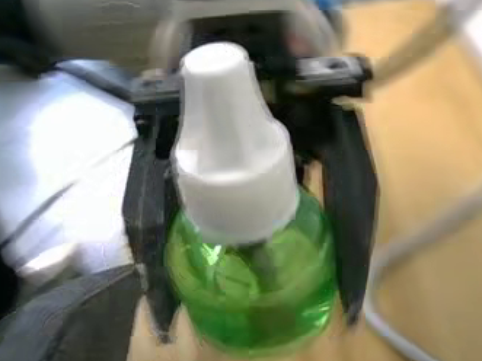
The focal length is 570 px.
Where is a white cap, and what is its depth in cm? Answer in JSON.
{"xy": [232, 153], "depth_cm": 11.1}
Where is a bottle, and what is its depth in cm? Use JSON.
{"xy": [252, 242], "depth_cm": 12.5}
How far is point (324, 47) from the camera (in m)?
0.208
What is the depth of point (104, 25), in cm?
26.6
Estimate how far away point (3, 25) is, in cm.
27.0
